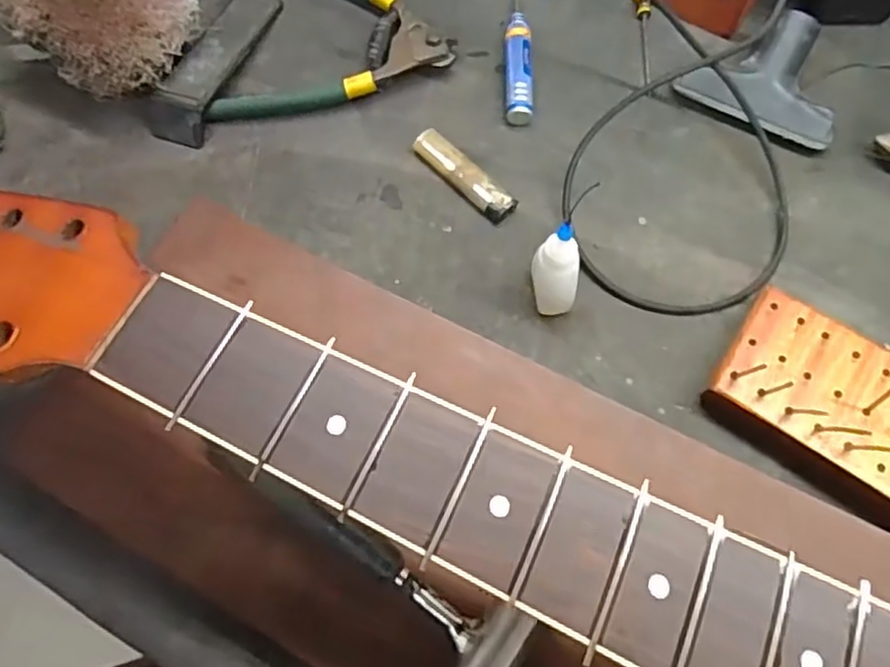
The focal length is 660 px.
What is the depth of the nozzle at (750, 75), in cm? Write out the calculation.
Endpoints: (674, 84), (831, 141)
Physical size ~ 11.1 cm
Apparent size = sqrt((831 - 674)**2 + (141 - 84)**2) = 167 px
Depth = focal length * physical size / apparent size = 660 * 11.1 / 167 = 43.9 cm
